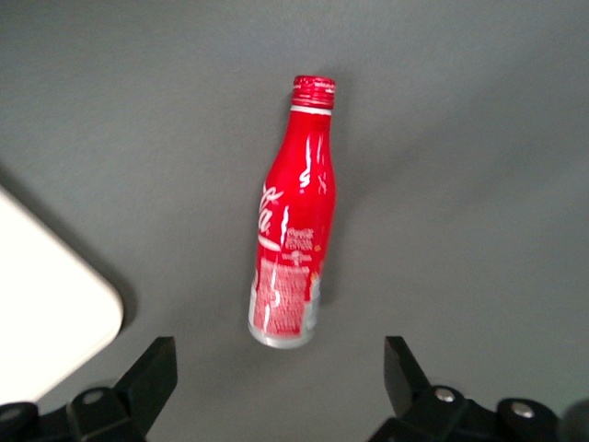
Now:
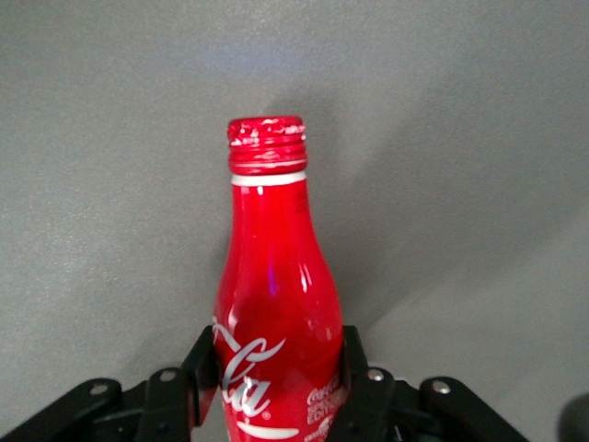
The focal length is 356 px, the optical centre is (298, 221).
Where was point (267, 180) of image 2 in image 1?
[317, 111]
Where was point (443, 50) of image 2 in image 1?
[426, 62]
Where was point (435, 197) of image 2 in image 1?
[405, 150]
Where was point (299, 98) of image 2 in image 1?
[338, 73]
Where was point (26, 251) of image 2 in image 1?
[159, 131]
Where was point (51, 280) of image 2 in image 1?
[169, 152]
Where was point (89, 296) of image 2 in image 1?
[189, 166]
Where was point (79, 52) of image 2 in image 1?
[220, 20]
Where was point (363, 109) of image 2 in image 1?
[373, 87]
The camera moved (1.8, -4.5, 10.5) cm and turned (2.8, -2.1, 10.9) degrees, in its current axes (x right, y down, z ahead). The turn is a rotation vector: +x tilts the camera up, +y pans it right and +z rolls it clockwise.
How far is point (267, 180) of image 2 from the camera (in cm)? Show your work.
Same point in image 1: (317, 111)
Lens distortion: small
Without the rotation = (317, 111) rotated by (-2.8, 2.1, -10.9) degrees = (310, 127)
Shift in y = 127 − 180 = -53 px
Pixels from centre = 127 − 221 = -94 px
Depth = (focal length × move down − pixels from centre × move ahead) / shift = (356 × (-4.5) − (-94) × 10.5) / (-53) = (-1602 − (-987)) / (-53) = -615 / (-53) = 11.6 cm
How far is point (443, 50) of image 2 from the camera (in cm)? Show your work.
Same point in image 1: (426, 62)
Lens distortion: small
Without the rotation = (426, 62) rotated by (-2.8, 2.1, -10.9) degrees = (407, 58)
Shift in x = 407 − 443 = -36 px
Pixels from centre = 407 − 298 = 109 px
Depth = (focal length × move right − pixels from centre × move ahead) / shift = (356 × 1.8 − 109 × 10.5) / (-36) = (640.8 − 1144.5) / (-36) = -503.7 / (-36) = 14.0 cm
